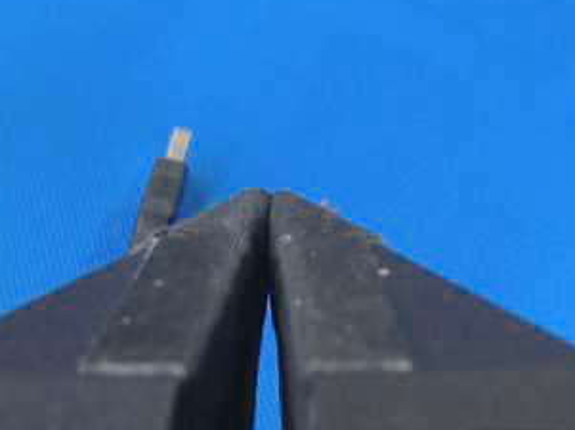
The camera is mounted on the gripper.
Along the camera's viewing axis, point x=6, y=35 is 30.0 cm out.
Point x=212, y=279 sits 11.0 cm from the camera.
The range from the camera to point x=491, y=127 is 31.5 cm.
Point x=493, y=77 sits 32.6 cm from the camera.
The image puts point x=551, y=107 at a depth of 32.4 cm.
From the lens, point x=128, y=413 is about 7.7 cm away.
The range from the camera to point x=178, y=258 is 11.7 cm.
